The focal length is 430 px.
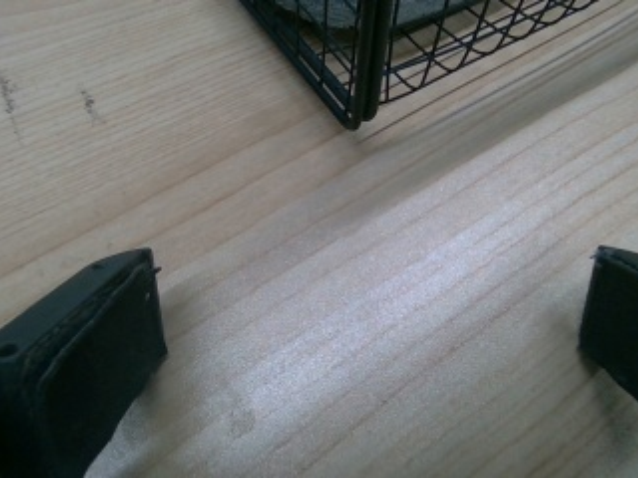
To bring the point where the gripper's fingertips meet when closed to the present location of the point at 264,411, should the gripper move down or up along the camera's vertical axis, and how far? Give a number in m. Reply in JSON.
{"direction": "down", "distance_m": 0.028}

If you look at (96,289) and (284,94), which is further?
(284,94)

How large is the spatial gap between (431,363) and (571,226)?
5.2 centimetres

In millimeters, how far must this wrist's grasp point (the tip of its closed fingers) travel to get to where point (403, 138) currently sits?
39

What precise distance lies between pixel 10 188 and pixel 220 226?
58 mm

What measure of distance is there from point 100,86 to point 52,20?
38 mm

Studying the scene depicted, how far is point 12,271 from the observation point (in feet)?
0.340

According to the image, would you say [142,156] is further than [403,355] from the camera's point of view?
Yes

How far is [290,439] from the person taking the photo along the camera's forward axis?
0.087 meters

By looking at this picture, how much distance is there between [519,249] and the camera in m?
0.105

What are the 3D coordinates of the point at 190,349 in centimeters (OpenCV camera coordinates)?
(-2.8, 2.4, 9.5)

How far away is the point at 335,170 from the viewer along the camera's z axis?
0.116m

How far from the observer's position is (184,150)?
12.0 cm

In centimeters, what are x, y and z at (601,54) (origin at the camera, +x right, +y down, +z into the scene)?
(9.0, -5.9, 13.5)

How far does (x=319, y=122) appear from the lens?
0.124 metres

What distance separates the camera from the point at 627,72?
5.17 inches

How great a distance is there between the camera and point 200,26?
143 millimetres

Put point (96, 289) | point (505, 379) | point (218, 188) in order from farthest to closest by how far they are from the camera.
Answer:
point (218, 188) > point (505, 379) > point (96, 289)

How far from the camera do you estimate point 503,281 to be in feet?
0.332

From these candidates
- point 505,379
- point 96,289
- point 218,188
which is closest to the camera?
point 96,289

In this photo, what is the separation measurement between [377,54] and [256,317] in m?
0.063

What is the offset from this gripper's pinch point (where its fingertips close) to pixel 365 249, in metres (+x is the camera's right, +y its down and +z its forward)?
(0.000, -0.005, -0.008)

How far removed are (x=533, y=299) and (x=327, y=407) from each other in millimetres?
53

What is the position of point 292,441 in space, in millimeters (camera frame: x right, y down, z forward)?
(-5, 41, 86)

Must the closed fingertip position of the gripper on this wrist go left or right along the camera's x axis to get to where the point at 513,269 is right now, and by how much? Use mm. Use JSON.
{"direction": "right", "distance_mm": 35}

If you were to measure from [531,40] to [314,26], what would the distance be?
0.071m
